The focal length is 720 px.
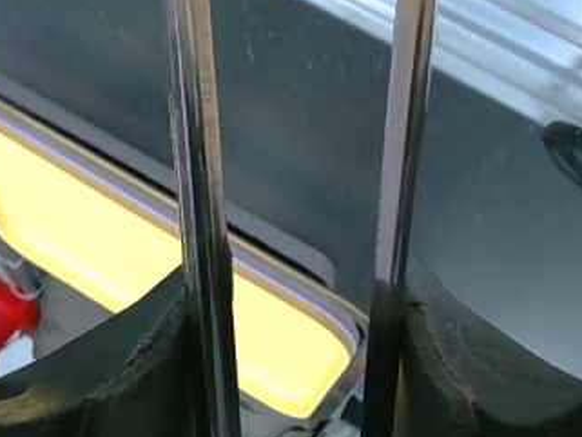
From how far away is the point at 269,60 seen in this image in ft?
1.079

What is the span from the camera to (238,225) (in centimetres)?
45.6

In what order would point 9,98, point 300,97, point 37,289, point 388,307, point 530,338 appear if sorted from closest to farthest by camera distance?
point 388,307, point 300,97, point 530,338, point 9,98, point 37,289

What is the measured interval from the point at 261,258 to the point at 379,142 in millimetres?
119

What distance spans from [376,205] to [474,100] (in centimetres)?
11.1

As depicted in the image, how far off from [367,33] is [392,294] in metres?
0.194

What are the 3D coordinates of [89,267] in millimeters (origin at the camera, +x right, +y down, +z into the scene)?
(-163, 39, 596)

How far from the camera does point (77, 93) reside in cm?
45.8

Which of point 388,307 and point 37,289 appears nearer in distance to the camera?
point 388,307

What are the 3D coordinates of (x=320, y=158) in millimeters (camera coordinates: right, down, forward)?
(15, -31, 372)

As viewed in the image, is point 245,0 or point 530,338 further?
point 530,338

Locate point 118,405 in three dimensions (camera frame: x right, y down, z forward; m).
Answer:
(-0.017, 0.018, 0.072)

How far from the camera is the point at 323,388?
1.713ft

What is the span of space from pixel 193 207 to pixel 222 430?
3.8 centimetres

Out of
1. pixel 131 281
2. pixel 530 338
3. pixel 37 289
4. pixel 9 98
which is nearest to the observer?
pixel 530 338

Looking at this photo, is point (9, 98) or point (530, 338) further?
point (9, 98)

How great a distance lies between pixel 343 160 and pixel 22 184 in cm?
26.4

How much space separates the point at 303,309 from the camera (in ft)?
1.383

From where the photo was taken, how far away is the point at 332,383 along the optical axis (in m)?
0.495

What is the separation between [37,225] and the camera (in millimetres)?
580

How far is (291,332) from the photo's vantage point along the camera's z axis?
1.533 feet

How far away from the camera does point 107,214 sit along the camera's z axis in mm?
470

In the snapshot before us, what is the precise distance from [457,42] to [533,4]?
3.6cm
